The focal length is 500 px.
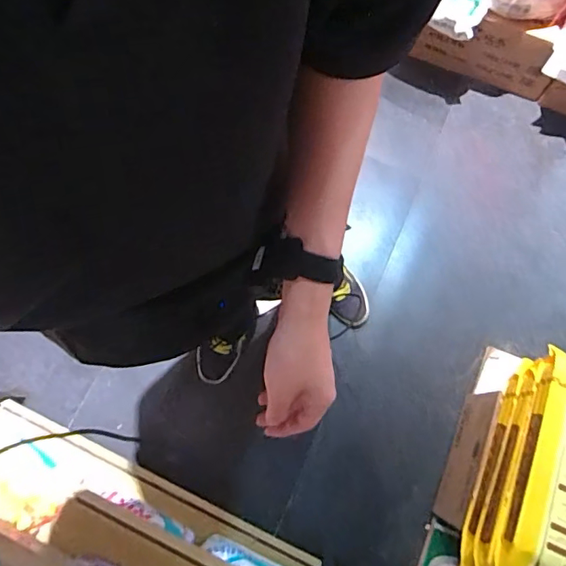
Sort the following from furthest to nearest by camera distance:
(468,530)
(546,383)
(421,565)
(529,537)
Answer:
1. (421,565)
2. (468,530)
3. (546,383)
4. (529,537)

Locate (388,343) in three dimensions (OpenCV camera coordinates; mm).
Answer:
(299, 157, 1408)

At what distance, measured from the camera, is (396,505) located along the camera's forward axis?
1.286m

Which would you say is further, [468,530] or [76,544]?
[468,530]

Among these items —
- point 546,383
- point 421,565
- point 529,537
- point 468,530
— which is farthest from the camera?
point 421,565

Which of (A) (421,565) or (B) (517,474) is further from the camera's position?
(A) (421,565)

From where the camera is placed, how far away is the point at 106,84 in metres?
0.243

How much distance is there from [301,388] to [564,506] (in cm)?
66.7

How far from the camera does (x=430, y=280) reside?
1.456 m

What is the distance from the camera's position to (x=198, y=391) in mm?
1458

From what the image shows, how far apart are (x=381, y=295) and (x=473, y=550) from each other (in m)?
0.658

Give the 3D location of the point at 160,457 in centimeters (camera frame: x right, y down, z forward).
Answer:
(-30.7, 43.0, 134.9)

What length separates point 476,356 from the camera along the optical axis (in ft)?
4.583

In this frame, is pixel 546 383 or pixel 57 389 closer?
pixel 546 383

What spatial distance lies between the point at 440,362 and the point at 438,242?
0.351 metres

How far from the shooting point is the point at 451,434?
1.340m

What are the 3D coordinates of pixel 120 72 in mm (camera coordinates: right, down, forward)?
(-80, -106, 242)

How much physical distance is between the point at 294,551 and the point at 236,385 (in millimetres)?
441

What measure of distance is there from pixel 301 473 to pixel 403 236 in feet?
2.340

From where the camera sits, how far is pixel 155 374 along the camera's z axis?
4.730 ft

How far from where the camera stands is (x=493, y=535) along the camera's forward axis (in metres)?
0.915

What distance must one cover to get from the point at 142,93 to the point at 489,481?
1.033m

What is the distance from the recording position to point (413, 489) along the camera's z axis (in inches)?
51.18
